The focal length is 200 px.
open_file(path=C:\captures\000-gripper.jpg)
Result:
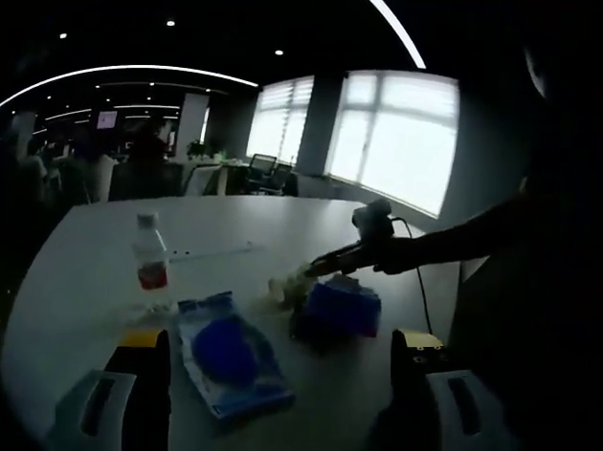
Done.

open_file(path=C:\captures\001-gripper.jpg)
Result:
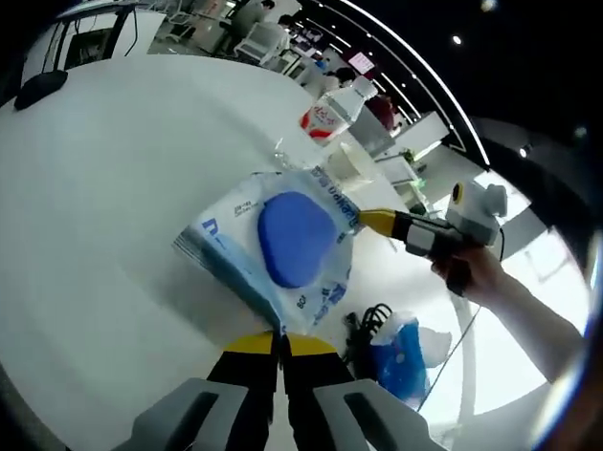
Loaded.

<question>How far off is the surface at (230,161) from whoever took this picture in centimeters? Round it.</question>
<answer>20 cm</answer>
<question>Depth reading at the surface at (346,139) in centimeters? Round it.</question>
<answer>53 cm</answer>
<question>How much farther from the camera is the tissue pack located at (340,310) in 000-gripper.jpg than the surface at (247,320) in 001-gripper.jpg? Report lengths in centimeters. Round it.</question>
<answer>18 cm</answer>
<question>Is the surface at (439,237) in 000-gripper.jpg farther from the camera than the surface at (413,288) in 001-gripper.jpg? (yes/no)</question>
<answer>No</answer>
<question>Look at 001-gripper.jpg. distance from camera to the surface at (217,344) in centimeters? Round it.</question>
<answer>11 cm</answer>
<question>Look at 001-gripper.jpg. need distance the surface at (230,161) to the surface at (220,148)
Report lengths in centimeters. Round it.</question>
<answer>2 cm</answer>
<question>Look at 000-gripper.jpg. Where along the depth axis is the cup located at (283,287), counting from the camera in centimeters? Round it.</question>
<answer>37 cm</answer>
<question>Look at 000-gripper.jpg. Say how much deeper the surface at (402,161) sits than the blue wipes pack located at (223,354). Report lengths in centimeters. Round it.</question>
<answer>171 cm</answer>
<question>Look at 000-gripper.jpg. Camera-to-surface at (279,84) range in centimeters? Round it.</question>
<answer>324 cm</answer>
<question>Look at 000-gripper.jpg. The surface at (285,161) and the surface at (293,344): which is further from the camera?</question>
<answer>The surface at (285,161)</answer>
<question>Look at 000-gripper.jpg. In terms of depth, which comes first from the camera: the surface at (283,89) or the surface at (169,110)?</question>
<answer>The surface at (283,89)</answer>
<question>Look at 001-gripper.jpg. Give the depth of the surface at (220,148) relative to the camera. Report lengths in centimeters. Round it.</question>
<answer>20 cm</answer>
